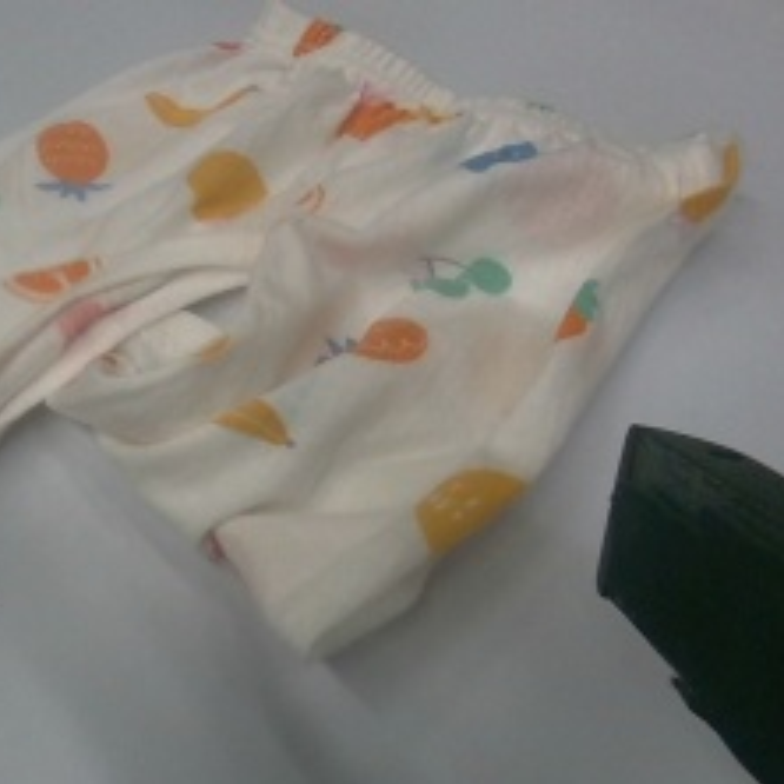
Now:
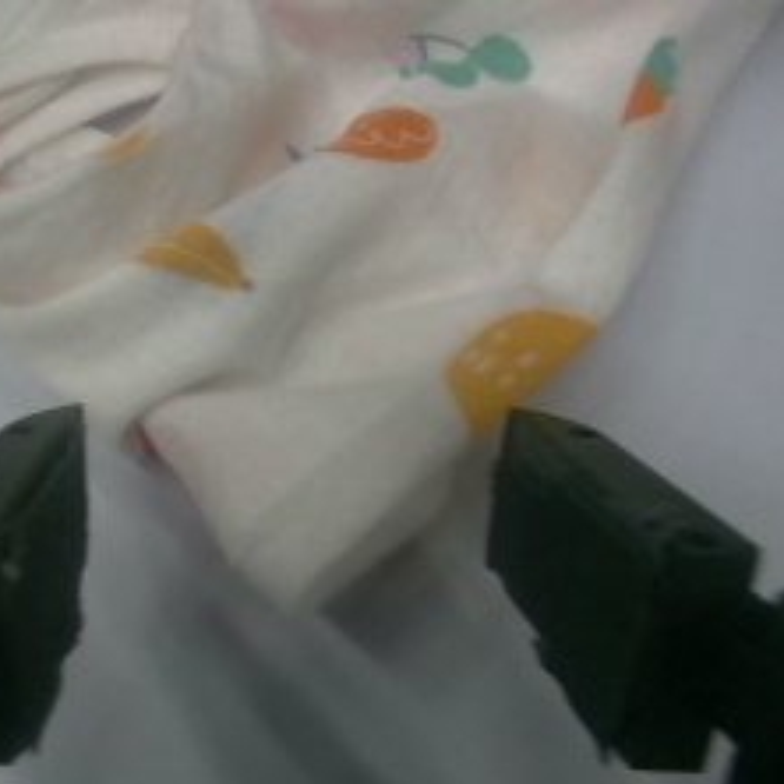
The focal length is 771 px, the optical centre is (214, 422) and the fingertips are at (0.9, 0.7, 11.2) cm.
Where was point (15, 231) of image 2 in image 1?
[137, 400]
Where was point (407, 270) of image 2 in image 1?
[405, 434]
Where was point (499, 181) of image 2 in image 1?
[474, 373]
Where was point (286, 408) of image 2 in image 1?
[311, 527]
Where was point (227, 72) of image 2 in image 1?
[284, 295]
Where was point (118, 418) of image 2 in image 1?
[198, 528]
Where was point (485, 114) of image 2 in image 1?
[467, 324]
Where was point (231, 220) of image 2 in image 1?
[281, 399]
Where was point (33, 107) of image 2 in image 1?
[144, 292]
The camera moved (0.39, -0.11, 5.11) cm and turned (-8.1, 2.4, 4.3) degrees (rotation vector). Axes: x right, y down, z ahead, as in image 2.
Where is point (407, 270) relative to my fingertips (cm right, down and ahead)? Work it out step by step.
Same point in image 1: (405, 434)
Lens distortion: small
Corrected for the turn = (405, 434) rotated by (8.1, -2.4, -4.3) degrees = (369, 312)
Parallax in y = 312 − 270 = 42 px
Pixels from centre = 312 − 422 = -110 px
Depth = (focal length × move down − pixels from centre × move ahead) ÷ parallax = (771 × (-0.11) − (-110) × 5.11) ÷ 42 = (-84.81 − (-562.1)) ÷ 42 = 477.29 ÷ 42 = 11.4 cm
Right of the camera = (x − centre x) × depth ÷ focal length = (407 − 214) × 11.4 ÷ 771 = 2.9 cm
Down from the camera = (y − centre y) × depth ÷ focal length = (270 − 422) × 11.4 ÷ 771 = -2.2 cm
Offset = (right, down, depth) − fingertips = (2.9, -2.2, 11.4) − (0.9, 0.7, 11.2) = (2.0, -2.9, 0.2) cm
Between the fingers? no
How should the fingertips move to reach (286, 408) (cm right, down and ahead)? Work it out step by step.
Same point in image 1: (311, 527)
Lens distortion: small
Corrected for the turn = (311, 527) rotated by (8.1, -2.4, -4.3) degrees = (281, 411)
Parallax in x = 281 − 286 = -5 px, too small to triangulate
Estimated depth ≈ 9.6 cm
Right of the camera = (x − centre x) × depth ÷ focal length = (286 − 214) × 9.6 ÷ 771 = 0.9 cm
Down from the camera = (y − centre y) × depth ÷ focal length = (408 − 422) × 9.6 ÷ 771 = -0.2 cm
Offset = (right, down, depth) − fingertips = (0.9, -0.2, 9.6) − (0.9, 0.7, 11.2) = (0.0, -0.9, -1.6) cm
Between the fingers? maybe
